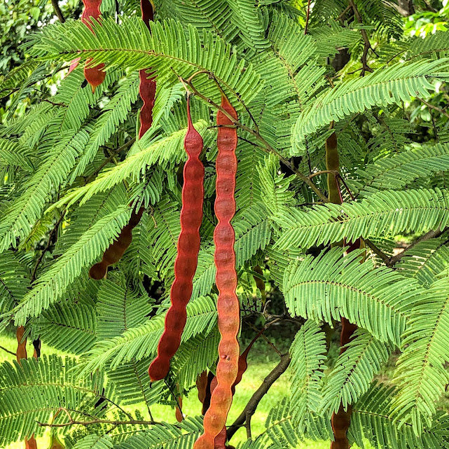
The width of the long curved seed pod near x=224, y=280 is 1 centimetre.
For the reddish-brown seed pod near x=182, y=253, the width is 1 centimetre.
The long curved seed pod near x=224, y=280 sits 43 centimetres from the camera.
The real-world length of the long curved seed pod near x=224, y=280 comes to approximately 17 centimetres.
From the look of it, the reddish-brown seed pod near x=182, y=253 is 44 centimetres from the camera.
The real-world length of the reddish-brown seed pod near x=182, y=253 comes to approximately 13 centimetres.
